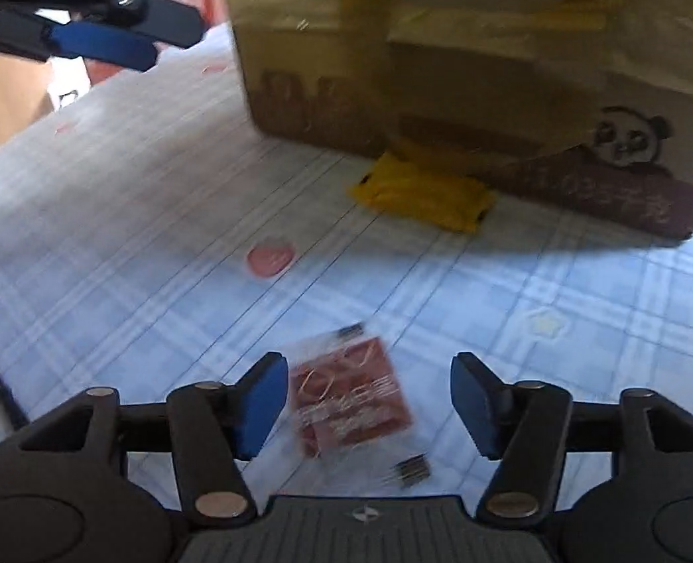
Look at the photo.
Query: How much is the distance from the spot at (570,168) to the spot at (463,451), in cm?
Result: 15.4cm
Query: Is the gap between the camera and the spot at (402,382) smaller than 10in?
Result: Yes
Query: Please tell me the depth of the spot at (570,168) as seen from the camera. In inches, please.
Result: 9.1in
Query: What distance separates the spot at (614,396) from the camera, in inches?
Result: 6.8in
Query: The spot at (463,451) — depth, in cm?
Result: 16.7cm
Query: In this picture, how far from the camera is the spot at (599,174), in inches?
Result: 8.8in
